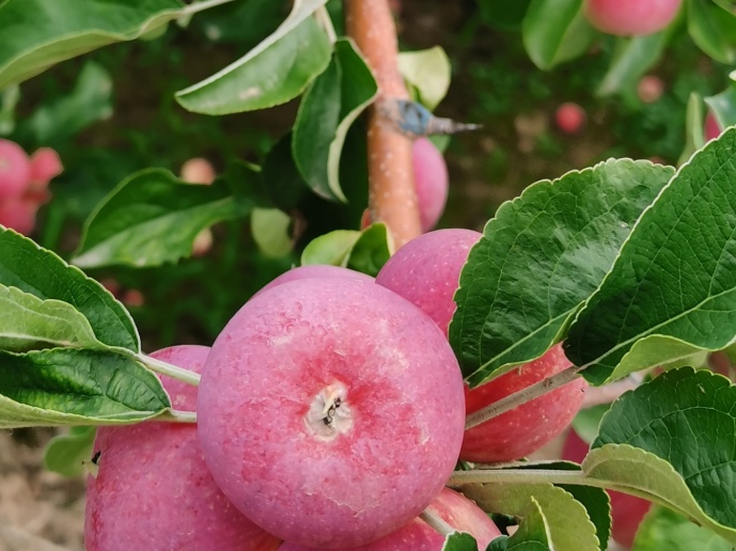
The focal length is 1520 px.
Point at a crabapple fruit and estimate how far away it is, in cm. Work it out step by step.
Position in the image: (331, 409)
Edge pixels: (304, 277), (358, 545)
Span in the image = sqrt((358 - 304)^2 + (545 - 277)^2) = 273 px
True span: about 4.5 cm
Distance from the camera = focal length * true span / span in the image = 1520 * 4.5 / 273 = 25.1 cm
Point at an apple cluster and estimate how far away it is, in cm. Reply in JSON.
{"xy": [322, 479], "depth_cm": 24.5}
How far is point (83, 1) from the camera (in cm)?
40.2
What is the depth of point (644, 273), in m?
0.264
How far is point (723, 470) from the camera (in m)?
0.252
